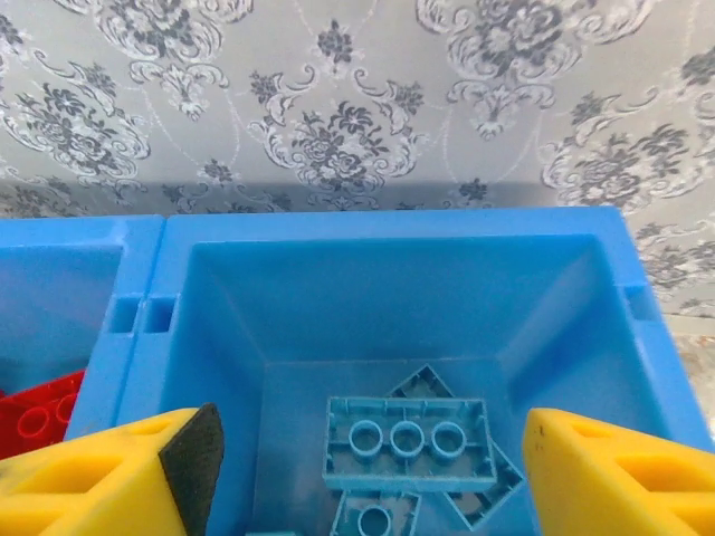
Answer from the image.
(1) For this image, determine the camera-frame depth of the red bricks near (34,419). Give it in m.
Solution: 0.196
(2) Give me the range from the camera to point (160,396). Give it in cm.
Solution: 11.5
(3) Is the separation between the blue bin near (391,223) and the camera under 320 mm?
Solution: Yep.
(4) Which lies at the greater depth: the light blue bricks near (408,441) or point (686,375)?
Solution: light blue bricks near (408,441)
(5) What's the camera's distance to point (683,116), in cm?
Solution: 15.2
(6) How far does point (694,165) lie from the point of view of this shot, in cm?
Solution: 16.9
